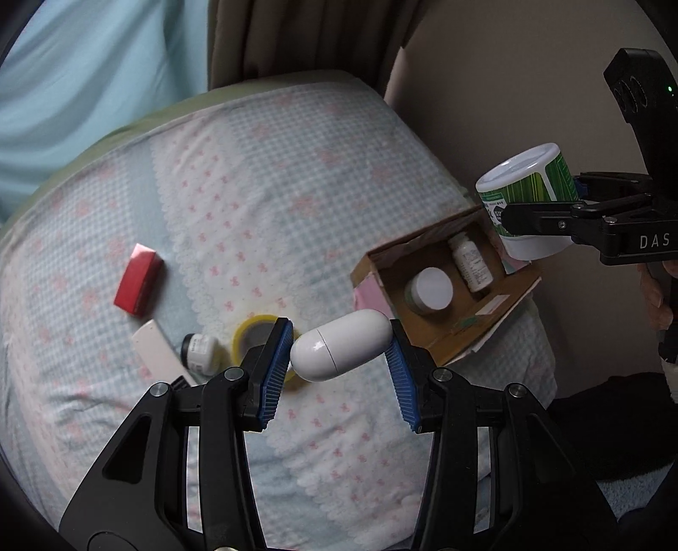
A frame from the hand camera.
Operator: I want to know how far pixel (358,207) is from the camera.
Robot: 18.1 in.
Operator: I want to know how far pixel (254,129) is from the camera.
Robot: 18.9 in.
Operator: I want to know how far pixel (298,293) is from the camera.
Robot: 15.2 in.
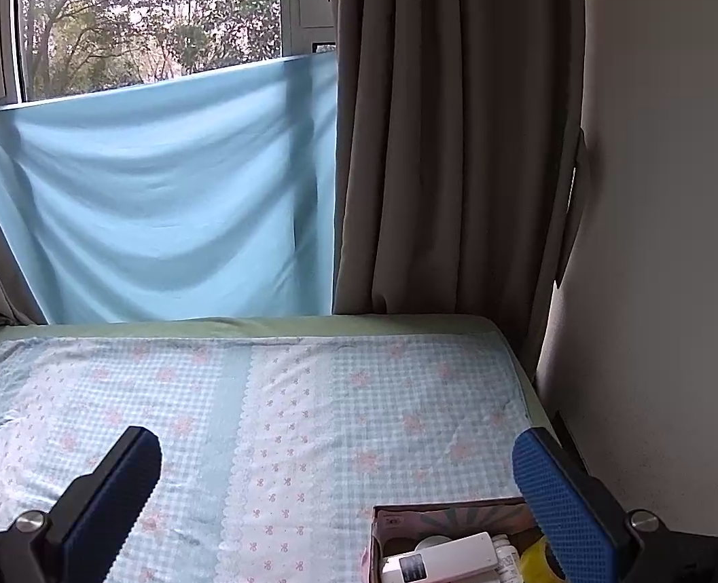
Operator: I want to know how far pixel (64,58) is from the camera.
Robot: 33.8 in.
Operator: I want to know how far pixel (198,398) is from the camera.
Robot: 31.3 in.
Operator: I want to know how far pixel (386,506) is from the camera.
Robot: 19.8 in.
